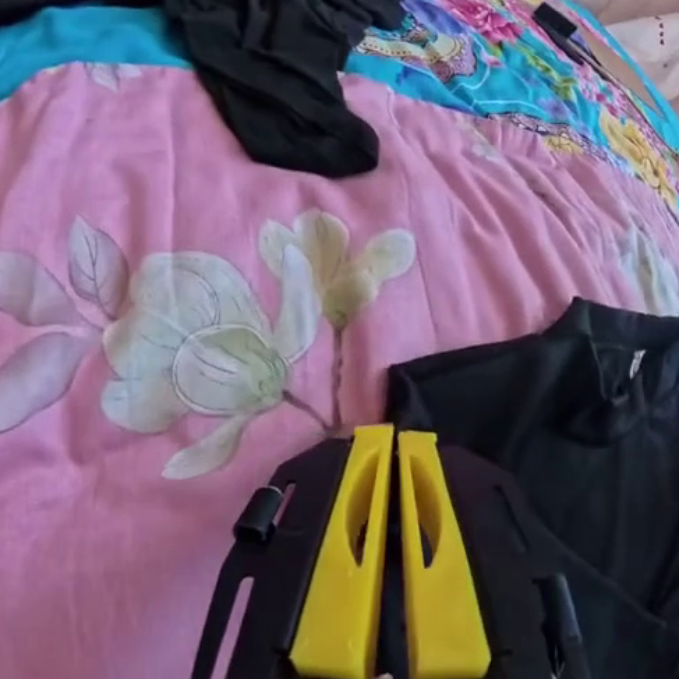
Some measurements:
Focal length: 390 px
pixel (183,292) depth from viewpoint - 17.0 cm.
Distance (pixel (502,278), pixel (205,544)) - 21.5 cm.
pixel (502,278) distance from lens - 23.0 cm.
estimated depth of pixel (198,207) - 19.1 cm.
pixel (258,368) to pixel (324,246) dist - 7.1 cm.
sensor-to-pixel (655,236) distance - 36.3 cm.
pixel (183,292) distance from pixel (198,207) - 5.0 cm.
